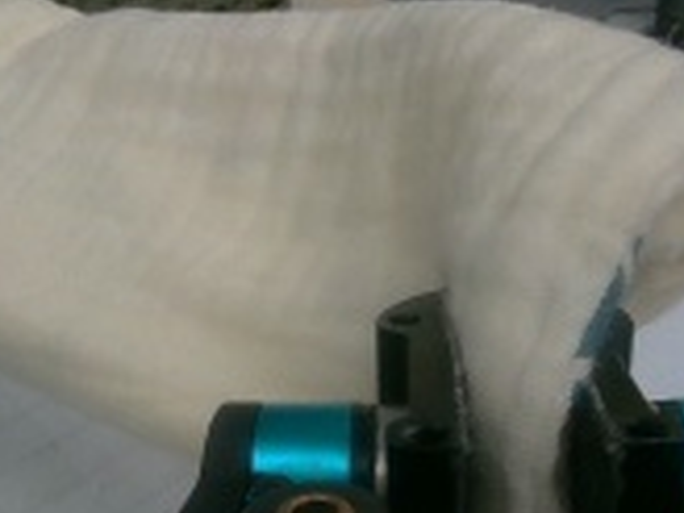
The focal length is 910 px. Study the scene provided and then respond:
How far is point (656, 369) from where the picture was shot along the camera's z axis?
293mm

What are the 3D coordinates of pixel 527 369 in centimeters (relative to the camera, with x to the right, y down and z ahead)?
(1.8, 1.1, 8.6)

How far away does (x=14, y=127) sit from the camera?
0.168 meters

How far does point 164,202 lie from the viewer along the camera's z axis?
14.5 centimetres

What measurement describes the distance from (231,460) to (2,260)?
0.309 feet

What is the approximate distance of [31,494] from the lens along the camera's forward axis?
26.7 centimetres

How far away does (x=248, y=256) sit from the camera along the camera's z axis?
0.136 meters

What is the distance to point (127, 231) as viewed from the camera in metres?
0.148

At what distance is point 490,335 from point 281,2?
45.2cm

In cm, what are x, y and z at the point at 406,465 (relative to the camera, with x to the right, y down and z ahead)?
(0.6, 1.8, 7.5)

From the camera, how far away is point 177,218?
14.4 cm

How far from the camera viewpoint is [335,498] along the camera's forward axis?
66 mm

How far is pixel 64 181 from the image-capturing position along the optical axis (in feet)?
0.516

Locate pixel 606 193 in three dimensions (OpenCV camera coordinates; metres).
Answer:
(0.026, -0.006, 0.088)

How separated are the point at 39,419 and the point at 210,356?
170 millimetres
